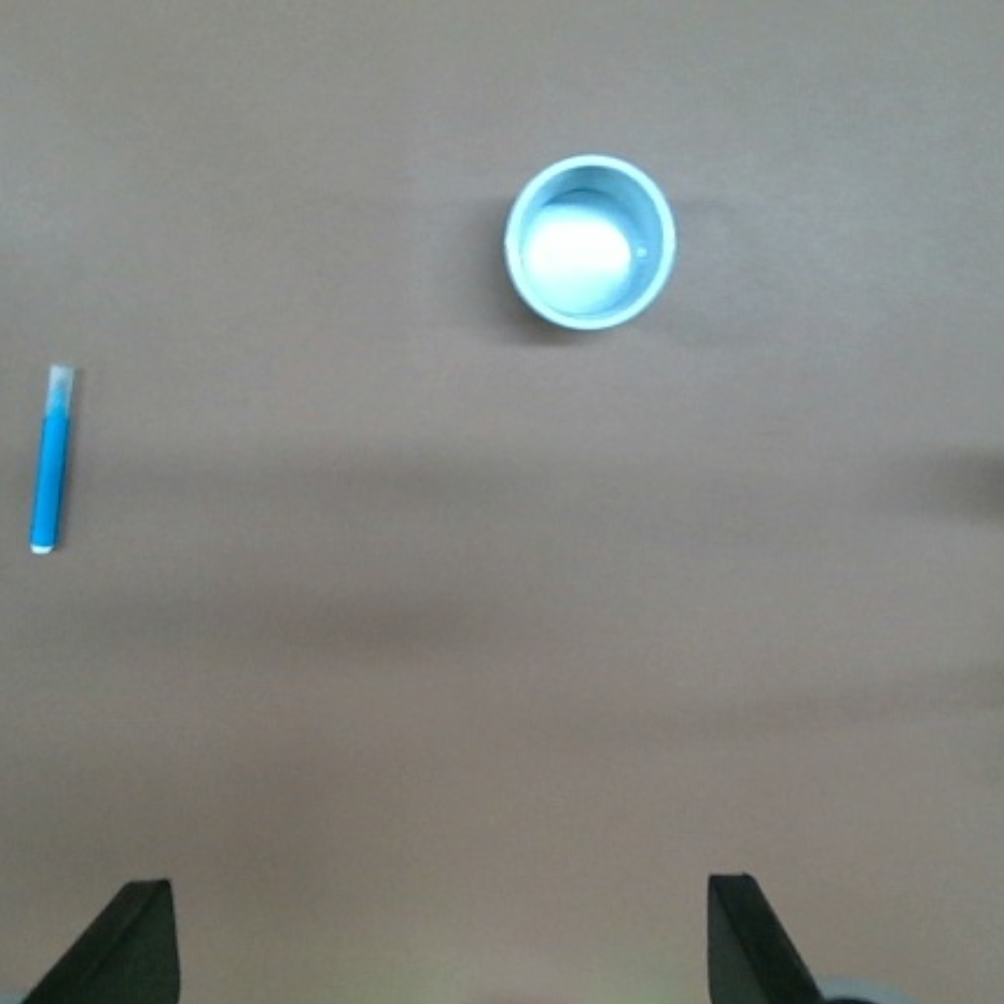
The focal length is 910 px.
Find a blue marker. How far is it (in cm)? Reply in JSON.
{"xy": [59, 395], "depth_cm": 60.7}
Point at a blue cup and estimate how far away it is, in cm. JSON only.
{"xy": [587, 243], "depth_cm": 57.0}
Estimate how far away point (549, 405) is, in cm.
60.2
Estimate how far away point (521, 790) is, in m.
0.67
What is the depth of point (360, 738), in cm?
66.8
